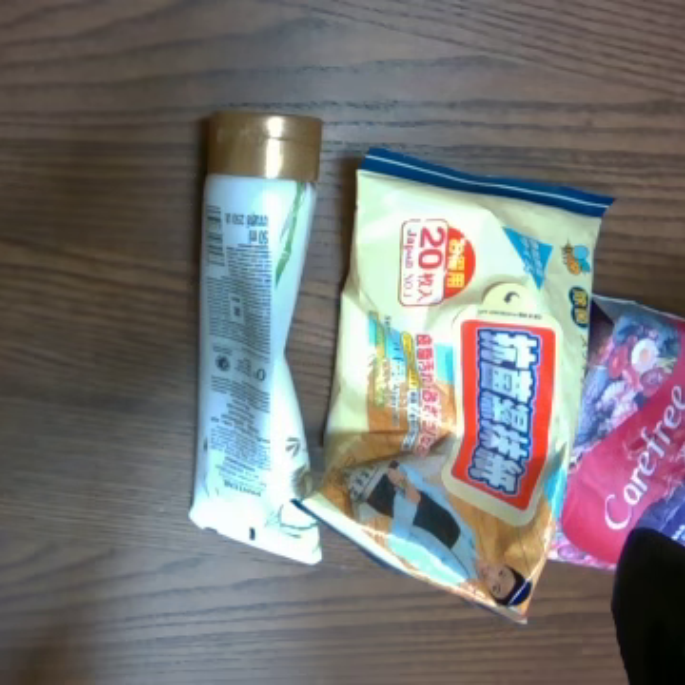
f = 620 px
When the tube is moved to the yellow packet, does it go right or left in the photo?
right
To get to the shiny gold cap near (263, 143), must the yellow packet move right or left in the picture?
left
What's the vertical direction in the image for the gripper to retreat from the shiny gold cap near (263, 143)?
down
